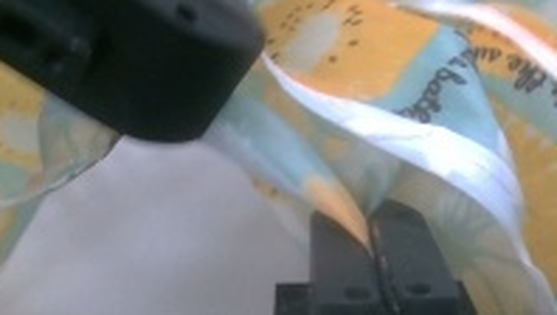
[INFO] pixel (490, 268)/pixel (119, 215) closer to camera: Pixel (490, 268).
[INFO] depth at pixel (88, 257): 10 inches.
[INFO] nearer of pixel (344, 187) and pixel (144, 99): Pixel (144, 99).
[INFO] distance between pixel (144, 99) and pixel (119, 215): 7 inches.
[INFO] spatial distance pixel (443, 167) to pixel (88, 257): 7 inches.
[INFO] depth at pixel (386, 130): 4 inches.
